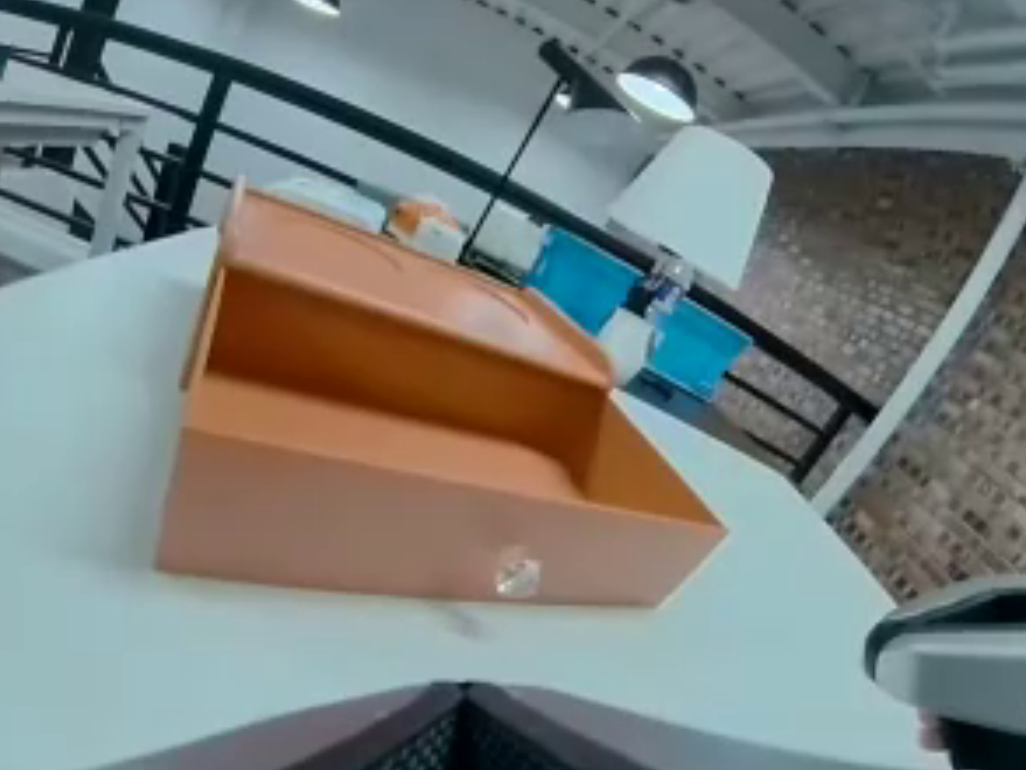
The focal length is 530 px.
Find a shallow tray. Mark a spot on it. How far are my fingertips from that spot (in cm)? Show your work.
Where the fingertips would meet: at (494, 666), depth ≈ 11.0 cm
Shallow tray: at (495, 449), depth ≈ 31.4 cm
Forward = object depth − fingertip depth = 31.4 − 11.0 = 20.4 cm
Right of the fingertips ≈ 1.4 cm
Down from the fingertips ≈ -3.8 cm
Total distance = √(forward² + right² + down²) = √(20.4² + 1.4² + (-3.8)²) = 20.8 cm
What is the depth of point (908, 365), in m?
2.154
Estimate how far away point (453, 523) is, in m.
0.171
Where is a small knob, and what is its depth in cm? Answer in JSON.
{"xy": [516, 572], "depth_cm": 18.7}
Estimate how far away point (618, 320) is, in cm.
65.7
